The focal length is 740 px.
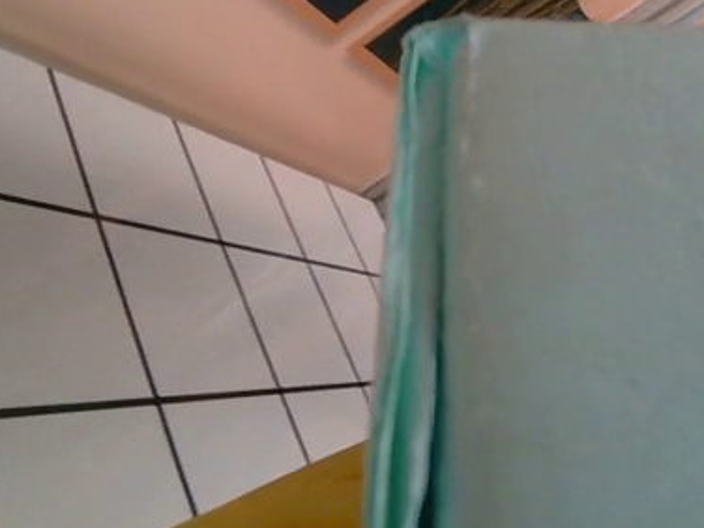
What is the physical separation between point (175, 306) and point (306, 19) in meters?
0.234

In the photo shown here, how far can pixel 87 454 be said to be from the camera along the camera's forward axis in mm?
304

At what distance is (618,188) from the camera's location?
70mm

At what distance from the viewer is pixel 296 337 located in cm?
48.6

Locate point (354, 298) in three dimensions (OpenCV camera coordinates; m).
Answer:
(0.003, 0.027, 0.596)

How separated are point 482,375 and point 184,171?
0.437 meters

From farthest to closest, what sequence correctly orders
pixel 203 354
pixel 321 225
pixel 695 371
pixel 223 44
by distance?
pixel 321 225
pixel 223 44
pixel 203 354
pixel 695 371

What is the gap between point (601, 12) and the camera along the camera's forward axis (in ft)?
2.203

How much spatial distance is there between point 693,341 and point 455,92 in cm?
3.4

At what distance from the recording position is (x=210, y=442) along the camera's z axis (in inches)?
14.41

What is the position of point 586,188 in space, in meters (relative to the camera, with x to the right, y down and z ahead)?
(0.023, -0.007, 0.070)

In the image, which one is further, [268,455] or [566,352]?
[268,455]

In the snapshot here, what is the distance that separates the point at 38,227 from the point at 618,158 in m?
0.321

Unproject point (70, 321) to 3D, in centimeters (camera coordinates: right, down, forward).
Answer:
(-12.0, 2.4, 33.2)

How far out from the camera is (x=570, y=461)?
0.059 m

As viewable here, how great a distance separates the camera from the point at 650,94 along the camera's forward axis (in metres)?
0.075

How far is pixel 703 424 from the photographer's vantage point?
6.0 centimetres

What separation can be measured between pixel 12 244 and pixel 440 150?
0.970 ft

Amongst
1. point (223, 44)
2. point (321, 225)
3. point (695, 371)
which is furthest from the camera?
point (321, 225)

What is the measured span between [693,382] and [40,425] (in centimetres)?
27.7

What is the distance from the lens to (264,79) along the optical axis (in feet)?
1.822

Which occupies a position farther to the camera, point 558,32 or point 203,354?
point 203,354

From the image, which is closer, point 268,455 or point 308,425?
point 268,455
